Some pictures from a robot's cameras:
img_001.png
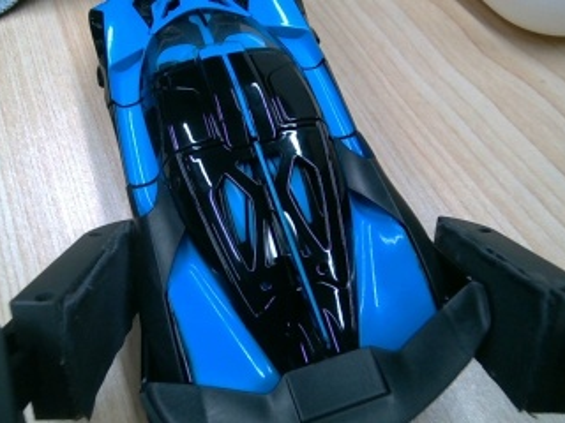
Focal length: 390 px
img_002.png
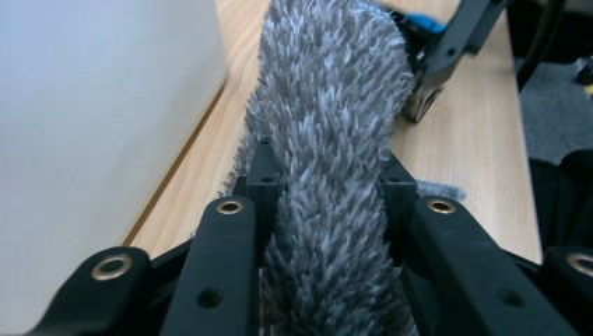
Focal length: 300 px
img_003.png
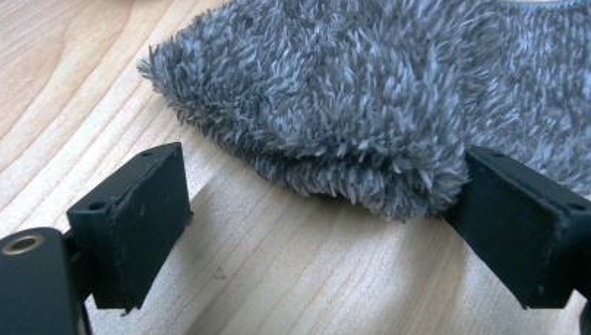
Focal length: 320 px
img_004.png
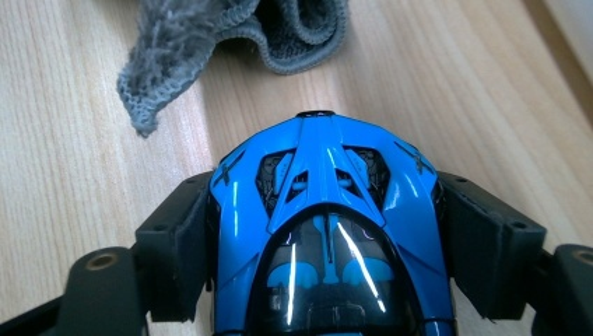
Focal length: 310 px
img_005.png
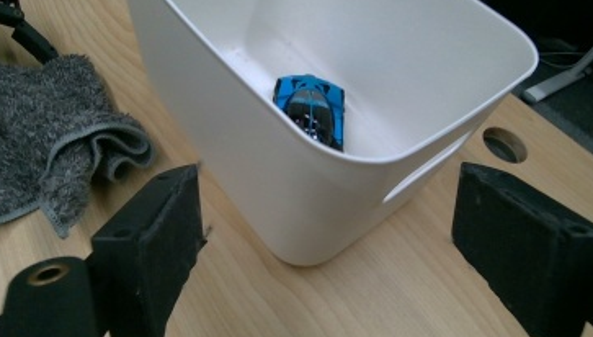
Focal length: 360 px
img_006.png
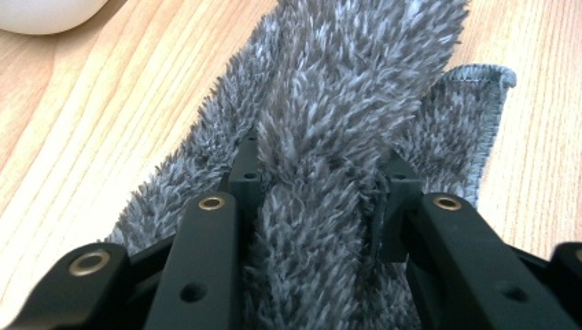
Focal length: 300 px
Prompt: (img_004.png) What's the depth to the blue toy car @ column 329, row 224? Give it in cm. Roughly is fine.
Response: approximately 7 cm

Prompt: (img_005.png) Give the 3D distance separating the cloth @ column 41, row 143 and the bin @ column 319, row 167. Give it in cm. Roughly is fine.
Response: approximately 19 cm

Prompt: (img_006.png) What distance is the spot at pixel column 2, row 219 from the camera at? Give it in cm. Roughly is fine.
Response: approximately 11 cm

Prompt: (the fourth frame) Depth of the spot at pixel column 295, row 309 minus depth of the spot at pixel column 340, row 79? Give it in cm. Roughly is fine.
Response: approximately -5 cm

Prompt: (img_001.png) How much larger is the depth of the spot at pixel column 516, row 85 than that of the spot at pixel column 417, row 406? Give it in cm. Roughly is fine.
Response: approximately 9 cm

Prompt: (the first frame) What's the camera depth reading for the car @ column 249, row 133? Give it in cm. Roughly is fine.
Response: approximately 8 cm

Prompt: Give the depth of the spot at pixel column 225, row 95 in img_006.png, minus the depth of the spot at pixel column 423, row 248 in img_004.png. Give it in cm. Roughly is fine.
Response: 4 cm

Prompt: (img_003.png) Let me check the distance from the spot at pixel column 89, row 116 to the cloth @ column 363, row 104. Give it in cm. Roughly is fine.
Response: approximately 10 cm

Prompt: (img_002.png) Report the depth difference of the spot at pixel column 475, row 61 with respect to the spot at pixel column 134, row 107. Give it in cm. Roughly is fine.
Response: approximately 11 cm

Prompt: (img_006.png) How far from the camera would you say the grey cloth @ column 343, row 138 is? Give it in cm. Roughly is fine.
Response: approximately 8 cm

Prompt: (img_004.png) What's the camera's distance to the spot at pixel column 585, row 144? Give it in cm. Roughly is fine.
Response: approximately 11 cm

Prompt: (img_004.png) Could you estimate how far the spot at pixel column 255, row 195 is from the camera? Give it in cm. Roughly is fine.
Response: approximately 7 cm

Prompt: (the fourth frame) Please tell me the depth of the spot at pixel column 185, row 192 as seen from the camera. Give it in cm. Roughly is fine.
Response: approximately 8 cm

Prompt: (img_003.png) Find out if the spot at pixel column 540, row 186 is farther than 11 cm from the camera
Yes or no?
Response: no

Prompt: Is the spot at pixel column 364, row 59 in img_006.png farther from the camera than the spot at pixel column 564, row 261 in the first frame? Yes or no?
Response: no

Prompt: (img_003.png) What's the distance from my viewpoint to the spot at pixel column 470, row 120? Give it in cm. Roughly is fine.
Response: approximately 9 cm

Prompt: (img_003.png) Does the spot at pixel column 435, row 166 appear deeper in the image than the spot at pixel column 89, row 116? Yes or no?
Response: no

